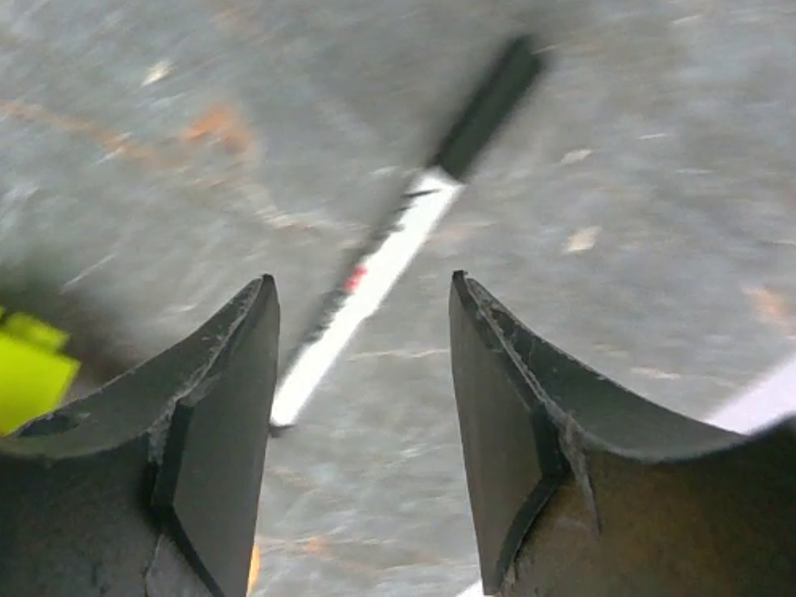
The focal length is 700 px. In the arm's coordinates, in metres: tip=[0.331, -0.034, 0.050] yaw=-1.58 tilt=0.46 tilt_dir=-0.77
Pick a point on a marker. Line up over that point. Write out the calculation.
Marker: at (433, 190)
Spot straight below the gripper: (309, 189)
Gap right in the image ≈ 0.035 m
Gap up in the image ≈ -0.006 m
Image right, in the arm's axes = (cos(yaw), sin(yaw)) = (cos(-1.58), sin(-1.58)) = (-0.009, -1.000)
Image up, in the arm's axes = (-sin(yaw), cos(yaw)) = (1.000, -0.009)
Move = gap right × image right + gap up × image up = 0.035 × (-0.009, -1.000) + (-0.006) × (1.000, -0.009) = (-0.006, -0.035) m
Target = tip + move = (0.331, -0.034) + (-0.006, -0.035) = (0.325, -0.069) m
Distance to move = √((-0.006)² + (-0.035)²) = 0.036 m
Lined up to begin with (within 0.02 m)? 0.036 ≥ 0.02, so no
